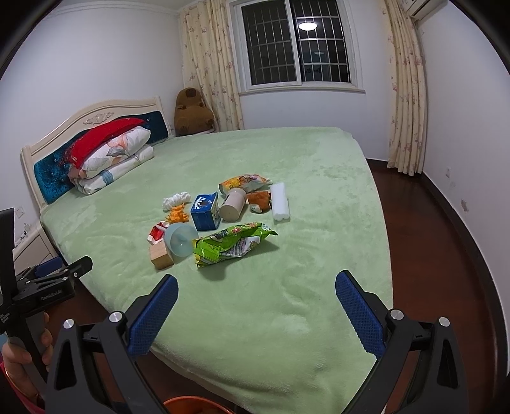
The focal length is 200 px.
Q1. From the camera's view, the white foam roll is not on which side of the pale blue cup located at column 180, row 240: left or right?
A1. Left

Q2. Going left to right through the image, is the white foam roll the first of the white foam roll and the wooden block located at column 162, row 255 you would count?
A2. No

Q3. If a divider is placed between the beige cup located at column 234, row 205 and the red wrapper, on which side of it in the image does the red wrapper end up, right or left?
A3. Left

